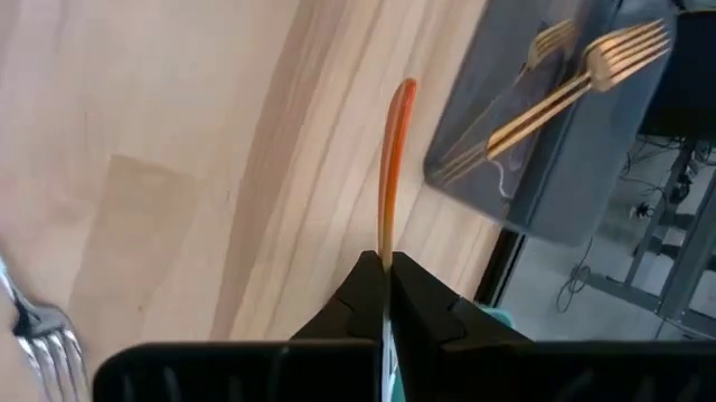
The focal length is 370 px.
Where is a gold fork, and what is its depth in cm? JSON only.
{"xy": [618, 55], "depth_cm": 29.6}
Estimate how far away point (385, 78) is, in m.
0.254
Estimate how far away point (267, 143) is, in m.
0.222
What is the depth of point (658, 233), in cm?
231.9
